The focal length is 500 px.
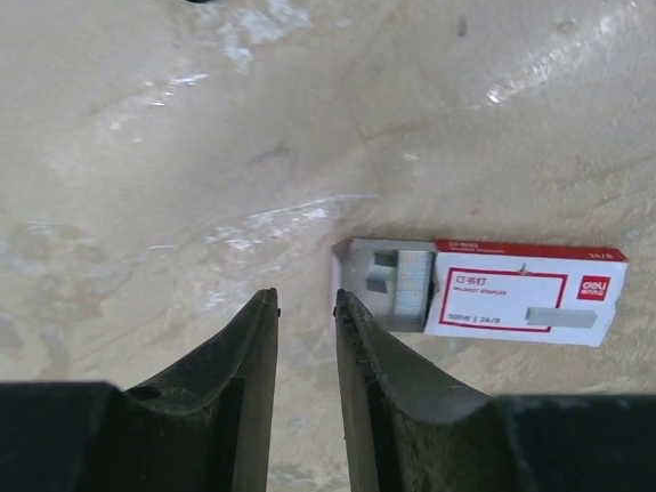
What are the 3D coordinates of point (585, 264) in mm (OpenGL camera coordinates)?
(92, -7, -180)

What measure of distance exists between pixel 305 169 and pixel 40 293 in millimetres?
131

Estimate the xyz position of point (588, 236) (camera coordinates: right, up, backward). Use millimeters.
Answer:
(97, 3, -187)

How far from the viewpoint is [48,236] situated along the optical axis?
197mm

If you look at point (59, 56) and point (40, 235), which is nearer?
point (59, 56)

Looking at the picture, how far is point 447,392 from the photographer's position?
76mm

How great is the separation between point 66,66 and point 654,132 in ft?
0.650

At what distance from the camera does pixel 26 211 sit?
191 mm

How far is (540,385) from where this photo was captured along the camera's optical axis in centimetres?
22.4

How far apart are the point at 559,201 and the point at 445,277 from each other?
49mm

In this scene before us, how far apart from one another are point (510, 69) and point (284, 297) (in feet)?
0.390

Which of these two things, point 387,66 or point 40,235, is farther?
point 40,235

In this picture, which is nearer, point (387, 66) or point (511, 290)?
point (387, 66)

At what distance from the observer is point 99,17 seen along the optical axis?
0.508ft

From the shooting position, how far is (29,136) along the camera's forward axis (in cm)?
17.5

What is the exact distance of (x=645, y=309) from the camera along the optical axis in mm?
202

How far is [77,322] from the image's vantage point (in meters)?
0.218
